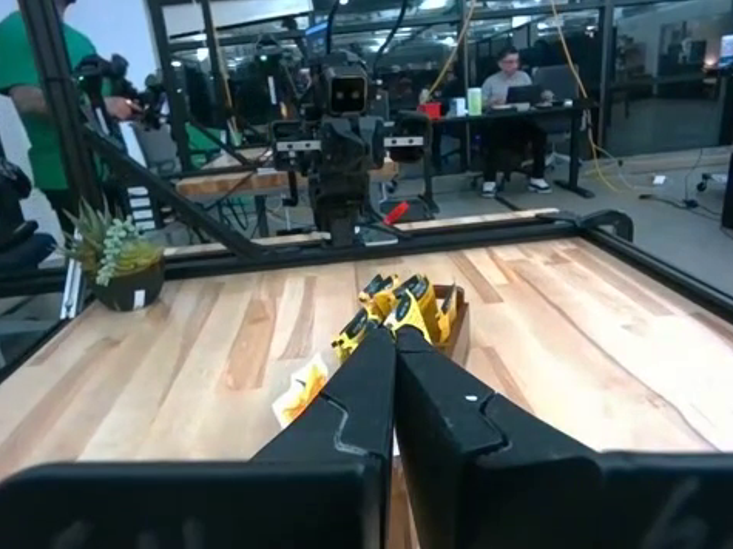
**Question:** Quick one: depth of the spot at x=317, y=101?
a. 122.8 cm
b. 62.0 cm
c. 243.2 cm
**Answer:** b. 62.0 cm

**Question:** please estimate depth for the spot at x=630, y=161
a. 168.9 cm
b. 905.9 cm
c. 517.5 cm
d. 295.6 cm
**Answer:** c. 517.5 cm

**Question:** In terms of depth, which comes first from the camera: the spot at x=624, y=73 or the spot at x=309, y=324?
a. the spot at x=309, y=324
b. the spot at x=624, y=73
**Answer:** a. the spot at x=309, y=324

**Question:** is the camera less than 100 cm away from the spot at x=344, y=97
a. Yes
b. No
**Answer:** a. Yes

**Question:** Depth reading at the spot at x=658, y=281?
a. 315.8 cm
b. 181.0 cm
c. 59.5 cm
d. 103.8 cm
**Answer:** c. 59.5 cm

**Question:** Measure the straight-line distance from the spot at x=658, y=281 to the spot at x=471, y=357.
a. 28.1 cm
b. 55.6 cm
**Answer:** a. 28.1 cm

**Question:** Give the depth of the spot at x=471, y=357 relative to the camera.
a. 47.4 cm
b. 88.5 cm
**Answer:** a. 47.4 cm

